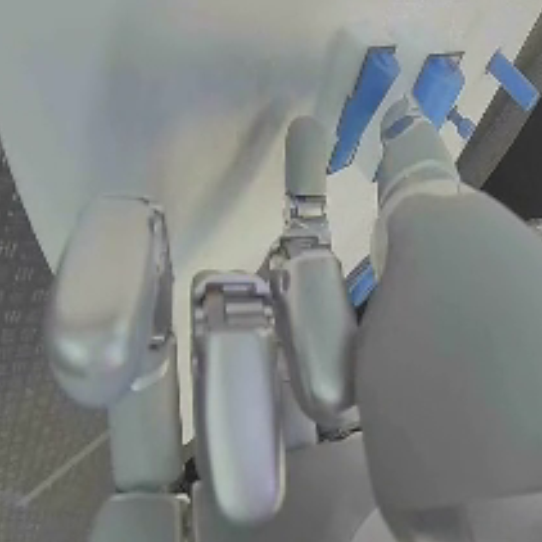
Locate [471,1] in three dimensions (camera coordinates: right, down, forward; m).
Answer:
(0.104, -0.121, 0.145)

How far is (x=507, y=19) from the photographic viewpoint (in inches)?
7.28

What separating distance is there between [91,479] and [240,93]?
0.26 metres

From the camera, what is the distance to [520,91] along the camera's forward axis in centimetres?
18.9

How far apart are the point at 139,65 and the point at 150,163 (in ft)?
0.09

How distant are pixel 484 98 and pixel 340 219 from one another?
0.18 m

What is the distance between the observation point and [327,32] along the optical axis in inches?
4.35

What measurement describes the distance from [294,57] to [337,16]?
0.02m

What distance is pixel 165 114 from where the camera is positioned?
9.7 cm

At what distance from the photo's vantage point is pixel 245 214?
15.5 cm

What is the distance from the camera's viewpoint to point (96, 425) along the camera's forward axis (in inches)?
7.87

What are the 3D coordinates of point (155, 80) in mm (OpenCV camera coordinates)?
(-33, -39, 87)

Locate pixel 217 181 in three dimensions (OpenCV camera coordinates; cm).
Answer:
(-2.1, -2.6, 13.0)

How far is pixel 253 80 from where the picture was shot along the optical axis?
0.11 metres

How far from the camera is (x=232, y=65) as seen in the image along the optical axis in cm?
9.9

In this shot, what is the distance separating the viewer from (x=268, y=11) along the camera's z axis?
9.2cm

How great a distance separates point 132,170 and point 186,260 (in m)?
0.05

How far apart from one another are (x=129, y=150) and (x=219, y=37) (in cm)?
3.6
